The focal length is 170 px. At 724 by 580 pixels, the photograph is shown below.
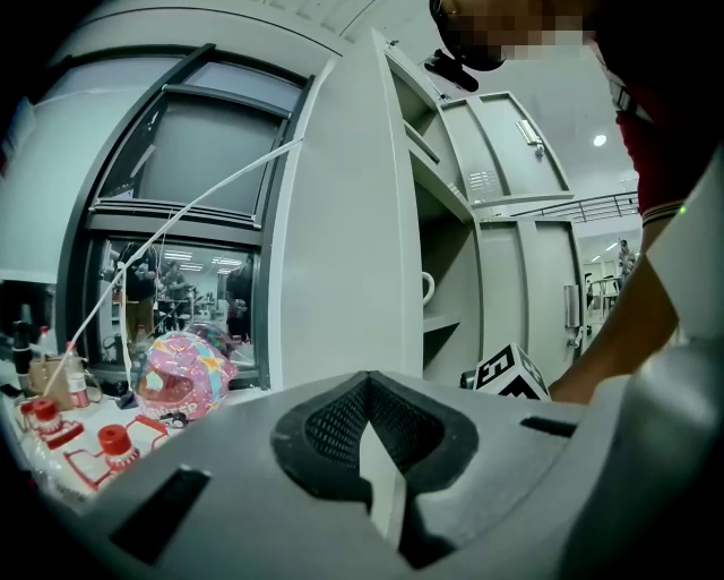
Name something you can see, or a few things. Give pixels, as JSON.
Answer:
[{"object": "pink patterned ball", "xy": [182, 373]}]

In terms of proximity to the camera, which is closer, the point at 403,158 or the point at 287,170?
the point at 403,158

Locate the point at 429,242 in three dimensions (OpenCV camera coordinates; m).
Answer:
(0.172, -0.121, 0.428)

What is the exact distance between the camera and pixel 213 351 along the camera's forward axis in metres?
0.437

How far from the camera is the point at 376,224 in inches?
6.36

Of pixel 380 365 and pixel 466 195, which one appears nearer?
pixel 380 365

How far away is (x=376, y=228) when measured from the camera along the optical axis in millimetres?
162

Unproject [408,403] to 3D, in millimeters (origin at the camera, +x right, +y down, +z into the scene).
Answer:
(20, 52, 67)

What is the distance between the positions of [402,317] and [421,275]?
4.4 centimetres

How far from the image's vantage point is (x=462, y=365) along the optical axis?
0.341 metres

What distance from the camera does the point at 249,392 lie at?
57.2 cm

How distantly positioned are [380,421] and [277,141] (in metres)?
1.233

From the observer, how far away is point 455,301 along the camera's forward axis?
370 mm

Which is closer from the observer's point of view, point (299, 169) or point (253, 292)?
point (299, 169)

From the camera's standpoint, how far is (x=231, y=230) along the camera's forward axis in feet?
1.988

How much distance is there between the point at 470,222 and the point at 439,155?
253mm

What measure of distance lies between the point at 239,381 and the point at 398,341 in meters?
0.810

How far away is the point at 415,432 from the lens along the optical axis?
6.1 centimetres
